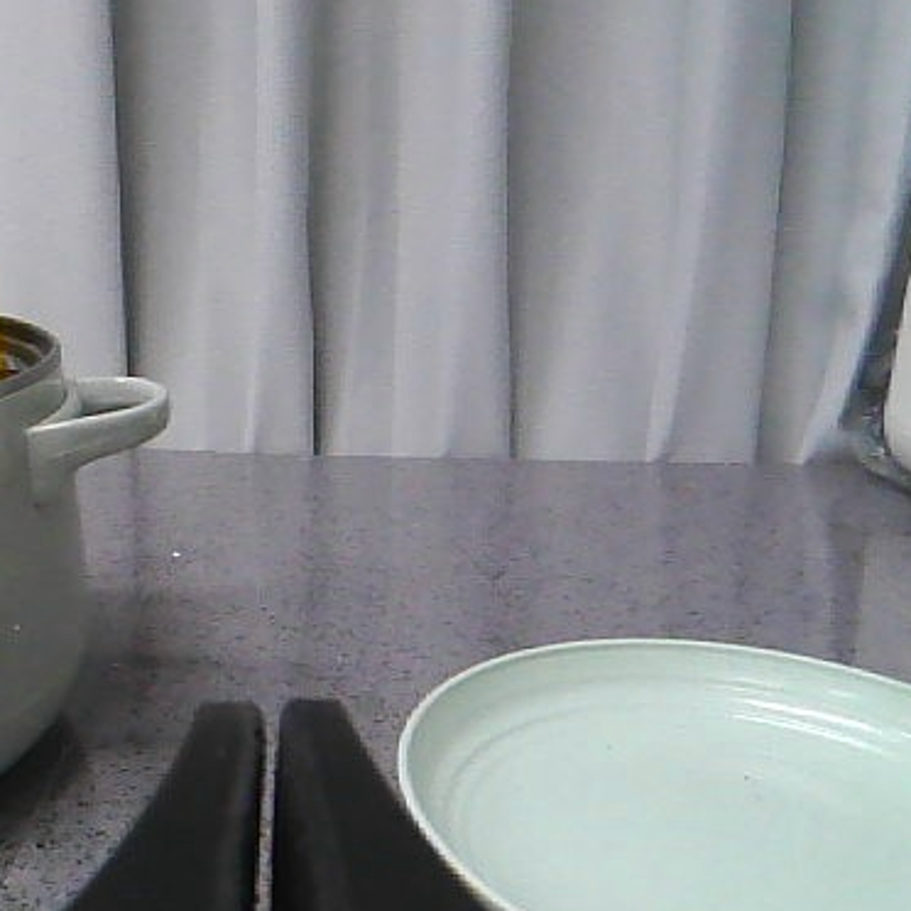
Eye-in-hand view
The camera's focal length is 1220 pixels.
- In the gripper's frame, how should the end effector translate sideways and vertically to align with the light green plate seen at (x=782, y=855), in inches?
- 5.8 in right and 6.0 in down
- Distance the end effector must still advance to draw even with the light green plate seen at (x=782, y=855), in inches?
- approximately 7.4 in
